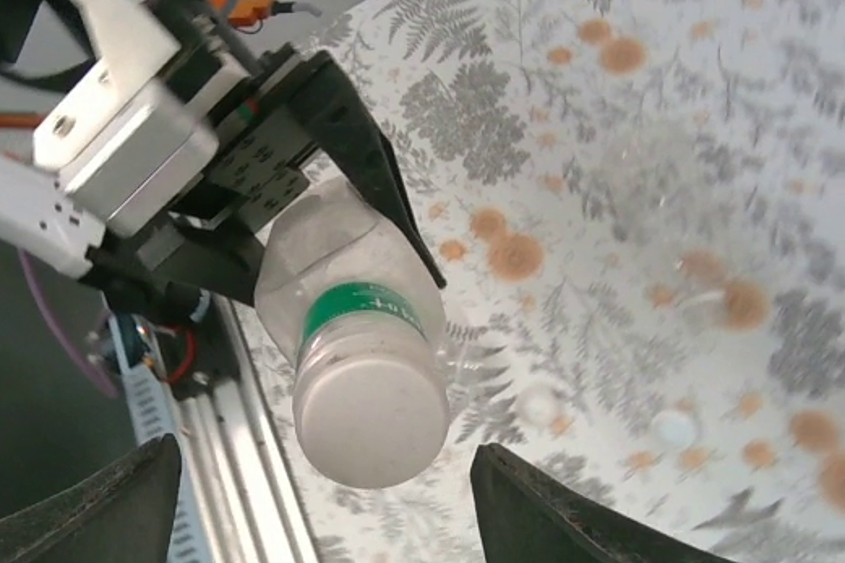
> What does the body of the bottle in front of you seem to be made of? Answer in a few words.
Clear, thin plastic
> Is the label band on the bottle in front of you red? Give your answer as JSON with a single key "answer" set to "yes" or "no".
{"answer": "no"}
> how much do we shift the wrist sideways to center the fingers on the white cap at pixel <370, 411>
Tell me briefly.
Approximately 0.011 m to the right.
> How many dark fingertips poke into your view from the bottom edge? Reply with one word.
Two
